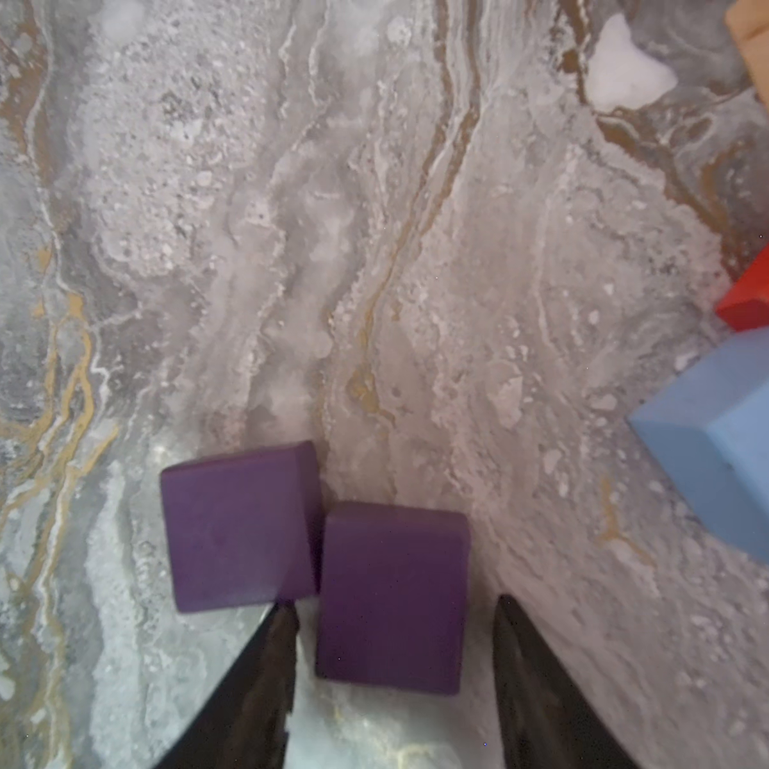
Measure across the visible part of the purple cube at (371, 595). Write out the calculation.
True size ~ 2.9 cm
Opposite edges: (320, 591), (466, 603)
Apparent size = sqrt((466 - 320)**2 + (603 - 591)**2) = 146 px
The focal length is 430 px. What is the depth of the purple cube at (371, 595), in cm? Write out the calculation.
Distance = focal length * true size / apparent size = 430 * 2.9 / 146 = 8.5 cm
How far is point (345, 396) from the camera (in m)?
0.104
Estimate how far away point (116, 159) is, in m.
0.112
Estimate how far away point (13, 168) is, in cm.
11.4
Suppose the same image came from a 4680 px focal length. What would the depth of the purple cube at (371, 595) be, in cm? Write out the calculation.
Distance = focal length * true size / apparent size = 4680 * 2.9 / 146 = 93.0 cm
